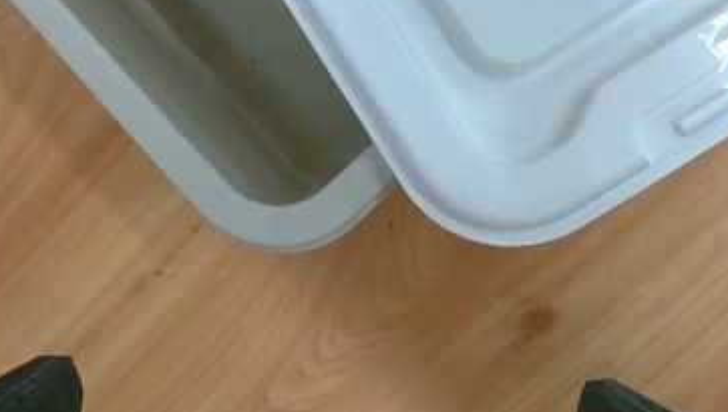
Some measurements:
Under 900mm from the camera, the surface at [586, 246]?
Yes
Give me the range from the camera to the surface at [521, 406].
Approximately 379mm
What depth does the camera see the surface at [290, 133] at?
Approximately 390mm
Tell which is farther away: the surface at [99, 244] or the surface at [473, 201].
The surface at [99, 244]
